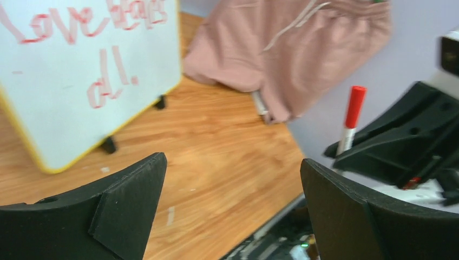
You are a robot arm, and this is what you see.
How far do I shift left or right to line up with the board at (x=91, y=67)? (in cm) Roughly is fine. Count right as positive. -20
How far do I shift left or right to line up with the red cap? (in cm) Roughly is fine. Positive means right. 10
find the forward offset of the board from the fingertips along the gripper's axis
(in cm) Roughly is fine. 19
